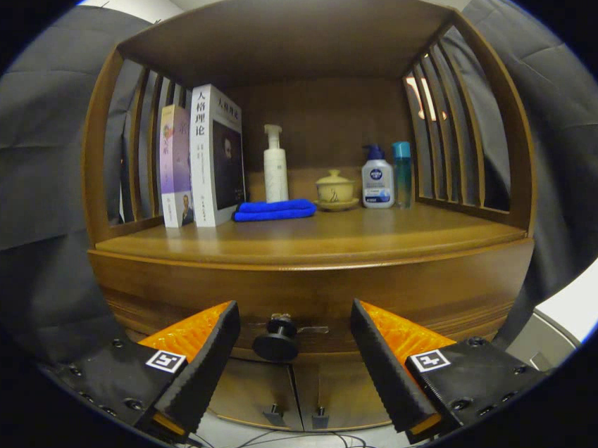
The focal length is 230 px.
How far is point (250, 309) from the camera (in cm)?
18.6
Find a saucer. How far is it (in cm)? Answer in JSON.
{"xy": [333, 207], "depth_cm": 42.0}
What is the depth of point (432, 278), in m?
0.166
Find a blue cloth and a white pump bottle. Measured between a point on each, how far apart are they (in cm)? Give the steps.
Blue cloth: pixel (292, 209), depth ~ 38.3 cm
White pump bottle: pixel (274, 154), depth ~ 42.9 cm
Gap in the image plane ~ 12.8 cm
Depth gap = 42.9 - 38.3 = 4.6 cm
Total distance = sqrt(gap in the image plane**2 + depth gap**2) = sqrt(12.8**2 + 4.6**2) = 13.6 cm
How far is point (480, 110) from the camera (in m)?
0.223
